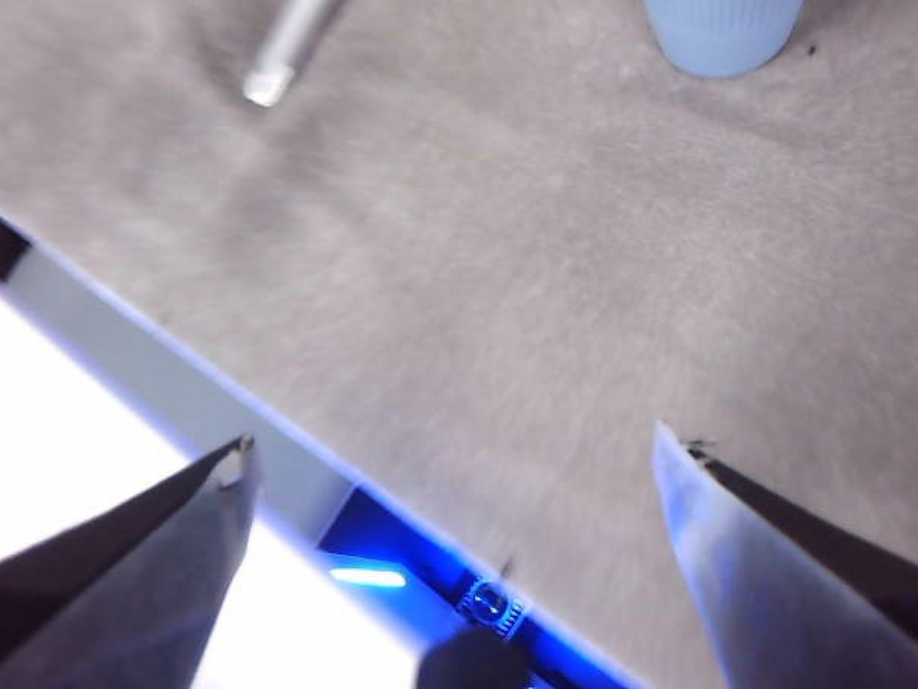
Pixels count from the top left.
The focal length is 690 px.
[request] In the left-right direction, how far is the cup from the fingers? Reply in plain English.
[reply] The side offset from the fingertips to the cup works out to 9.2 centimeters right.
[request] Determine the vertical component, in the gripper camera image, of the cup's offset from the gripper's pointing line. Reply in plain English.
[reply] The up/down move of the end effector in its own frame that lines it up with the cup is 8.7 centimeters up.
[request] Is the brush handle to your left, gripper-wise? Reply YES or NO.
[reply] YES
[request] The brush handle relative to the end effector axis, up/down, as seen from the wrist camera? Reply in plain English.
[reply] From the hand camera's perspective, the brush handle is offset from the gripper centerline by 8.6 centimeters up.
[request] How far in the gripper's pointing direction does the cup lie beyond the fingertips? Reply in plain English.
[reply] The along-axis distance from the fingertips to the cup works out to 15.2 centimeters.
